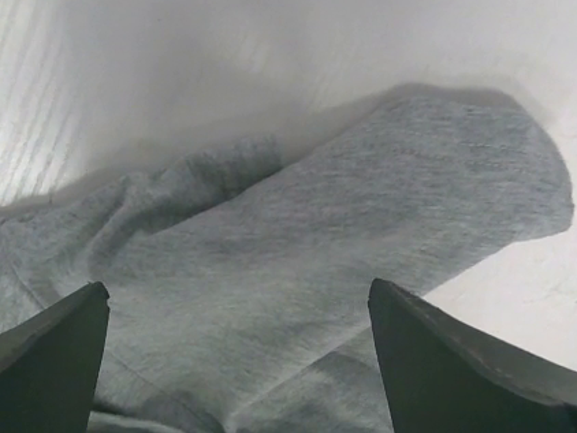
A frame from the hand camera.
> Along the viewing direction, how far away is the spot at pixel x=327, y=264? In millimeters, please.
~172 mm
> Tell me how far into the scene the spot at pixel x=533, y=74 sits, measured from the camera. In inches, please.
~7.2 in
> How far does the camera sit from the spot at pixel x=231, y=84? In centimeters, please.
~16.3 cm
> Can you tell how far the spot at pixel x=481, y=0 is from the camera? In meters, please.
~0.167 m
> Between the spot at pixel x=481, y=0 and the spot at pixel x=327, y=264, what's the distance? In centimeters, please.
~9.2 cm
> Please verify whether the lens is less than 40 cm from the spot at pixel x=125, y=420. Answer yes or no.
Yes
